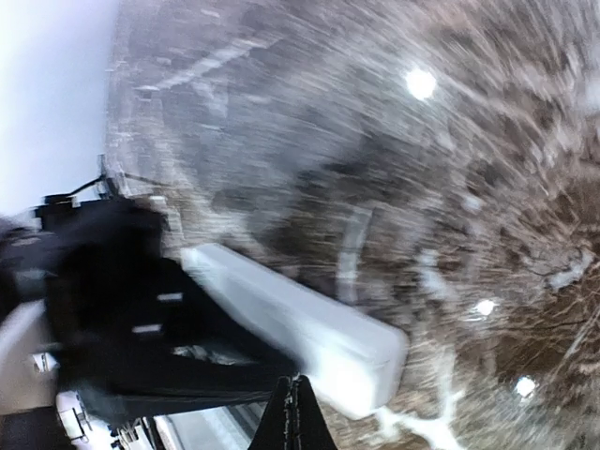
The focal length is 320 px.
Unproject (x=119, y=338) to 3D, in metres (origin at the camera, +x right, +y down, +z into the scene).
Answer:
(-0.062, 0.041, 0.100)

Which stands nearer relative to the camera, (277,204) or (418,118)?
(418,118)

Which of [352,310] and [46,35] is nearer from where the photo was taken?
[352,310]

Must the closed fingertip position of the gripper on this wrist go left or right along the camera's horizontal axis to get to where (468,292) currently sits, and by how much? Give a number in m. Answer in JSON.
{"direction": "right", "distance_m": 0.058}

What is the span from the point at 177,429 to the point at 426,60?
0.596 meters

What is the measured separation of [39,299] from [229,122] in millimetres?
141

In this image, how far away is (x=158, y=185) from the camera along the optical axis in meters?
0.297

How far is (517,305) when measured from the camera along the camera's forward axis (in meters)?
0.081

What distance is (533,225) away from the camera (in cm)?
7.5

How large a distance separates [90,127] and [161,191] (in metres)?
0.433

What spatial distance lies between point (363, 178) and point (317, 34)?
0.224ft

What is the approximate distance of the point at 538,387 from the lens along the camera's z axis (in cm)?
7.5

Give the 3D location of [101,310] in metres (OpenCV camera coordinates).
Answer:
(-0.075, 0.033, 0.109)

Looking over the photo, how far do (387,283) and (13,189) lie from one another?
2.439ft

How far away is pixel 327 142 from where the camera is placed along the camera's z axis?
13.1cm

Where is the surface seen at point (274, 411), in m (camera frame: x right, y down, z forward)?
(-0.004, 0.046, 0.072)

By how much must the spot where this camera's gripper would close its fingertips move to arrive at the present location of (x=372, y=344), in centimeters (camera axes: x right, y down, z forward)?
(2.9, -0.9, 1.5)

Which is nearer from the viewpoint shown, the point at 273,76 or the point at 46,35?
the point at 273,76

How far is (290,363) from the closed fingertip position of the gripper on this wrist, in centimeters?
3.5

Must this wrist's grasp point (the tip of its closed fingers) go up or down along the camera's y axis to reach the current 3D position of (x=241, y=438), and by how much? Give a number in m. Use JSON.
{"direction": "down", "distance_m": 0.140}

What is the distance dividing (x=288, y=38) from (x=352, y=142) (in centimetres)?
6.5

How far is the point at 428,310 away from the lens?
10.6cm

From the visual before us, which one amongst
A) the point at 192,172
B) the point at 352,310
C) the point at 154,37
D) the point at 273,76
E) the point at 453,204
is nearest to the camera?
the point at 453,204

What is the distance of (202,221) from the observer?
230mm

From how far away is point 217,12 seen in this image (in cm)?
18.1

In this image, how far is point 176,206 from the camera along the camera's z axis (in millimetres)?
266

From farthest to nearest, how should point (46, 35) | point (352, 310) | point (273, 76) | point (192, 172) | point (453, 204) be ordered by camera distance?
1. point (46, 35)
2. point (192, 172)
3. point (273, 76)
4. point (352, 310)
5. point (453, 204)
